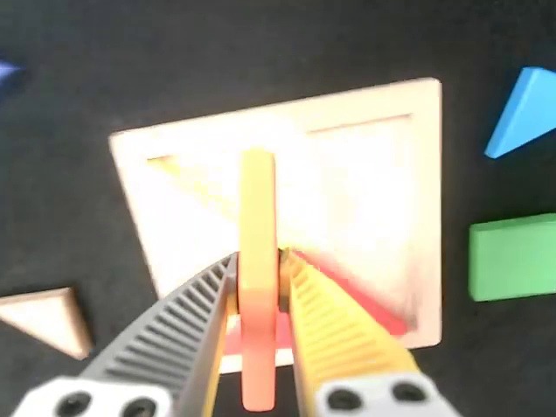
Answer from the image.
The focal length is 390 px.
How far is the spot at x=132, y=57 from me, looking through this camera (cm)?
15.8 cm

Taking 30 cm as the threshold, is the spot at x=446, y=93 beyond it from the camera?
No

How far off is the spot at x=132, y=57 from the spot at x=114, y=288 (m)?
0.105 m

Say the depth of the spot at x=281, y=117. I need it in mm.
164 mm

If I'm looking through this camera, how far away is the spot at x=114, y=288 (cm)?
18.9 cm

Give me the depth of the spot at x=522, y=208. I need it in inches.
7.2 in

